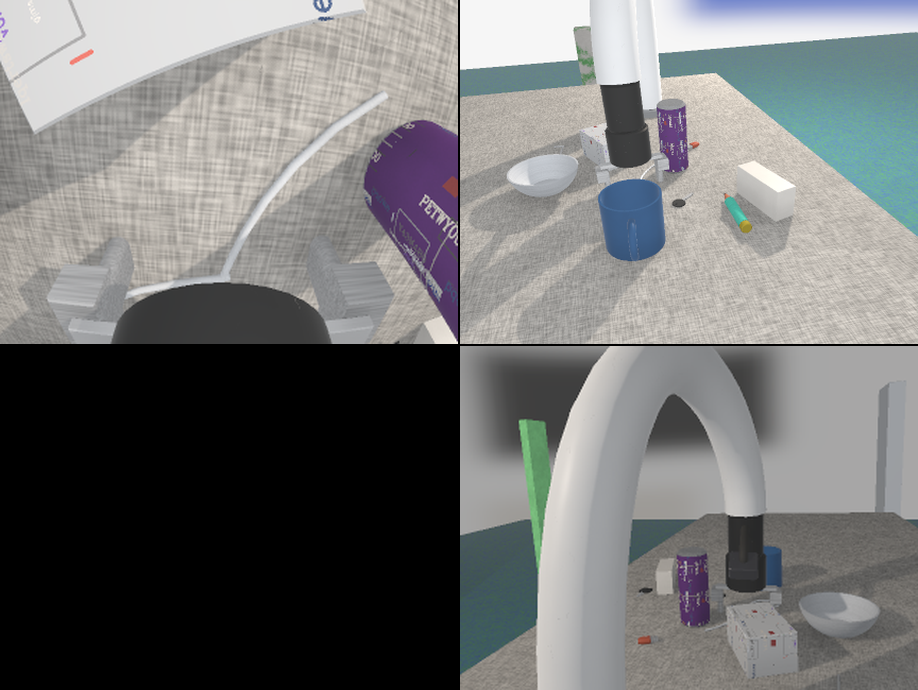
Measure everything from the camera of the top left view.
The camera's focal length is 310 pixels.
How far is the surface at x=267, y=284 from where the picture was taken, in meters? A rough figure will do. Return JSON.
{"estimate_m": 0.15}

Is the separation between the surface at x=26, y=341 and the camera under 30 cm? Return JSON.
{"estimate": true}

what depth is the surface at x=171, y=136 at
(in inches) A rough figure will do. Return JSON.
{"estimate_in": 5}

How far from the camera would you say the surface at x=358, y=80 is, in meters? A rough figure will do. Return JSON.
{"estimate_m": 0.11}

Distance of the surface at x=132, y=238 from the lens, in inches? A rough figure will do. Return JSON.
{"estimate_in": 5}

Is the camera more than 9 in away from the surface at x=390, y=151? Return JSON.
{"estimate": false}

